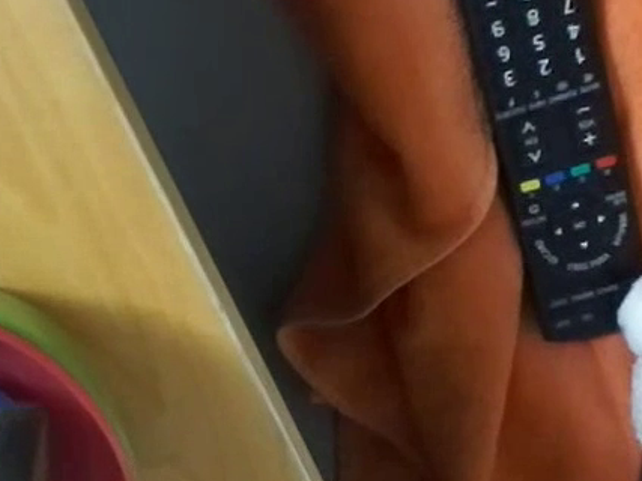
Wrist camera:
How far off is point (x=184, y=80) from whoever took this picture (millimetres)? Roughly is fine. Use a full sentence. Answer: The range from the camera to point (x=184, y=80) is 519 millimetres.
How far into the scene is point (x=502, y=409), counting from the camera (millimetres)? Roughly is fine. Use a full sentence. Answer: The depth of point (x=502, y=409) is 513 millimetres.
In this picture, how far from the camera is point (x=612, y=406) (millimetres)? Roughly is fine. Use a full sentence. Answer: The camera is separated from point (x=612, y=406) by 522 millimetres.
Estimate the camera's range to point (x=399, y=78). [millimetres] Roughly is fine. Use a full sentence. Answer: Point (x=399, y=78) lies at roughly 474 millimetres from the camera.
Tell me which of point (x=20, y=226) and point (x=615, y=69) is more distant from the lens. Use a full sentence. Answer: Of point (x=20, y=226) and point (x=615, y=69), the one with the larger depth is point (x=615, y=69).
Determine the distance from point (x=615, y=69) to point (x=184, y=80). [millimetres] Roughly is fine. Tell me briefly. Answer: Straight-line distance, point (x=615, y=69) to point (x=184, y=80): 186 millimetres.
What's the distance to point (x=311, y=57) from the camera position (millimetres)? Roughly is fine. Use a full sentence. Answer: In camera coordinates, point (x=311, y=57) has a depth of 513 millimetres.
